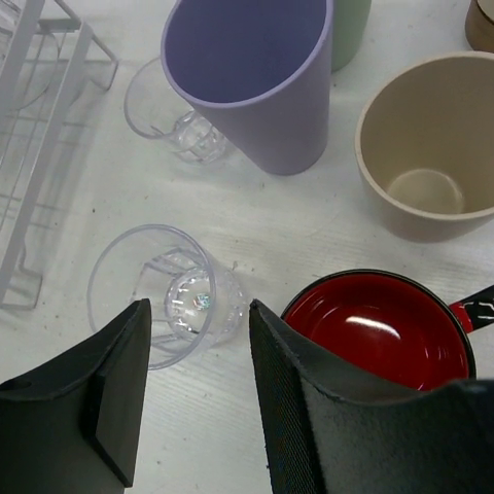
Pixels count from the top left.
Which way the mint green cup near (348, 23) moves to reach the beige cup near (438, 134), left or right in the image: right.
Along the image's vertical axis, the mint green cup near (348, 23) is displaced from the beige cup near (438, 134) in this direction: up.
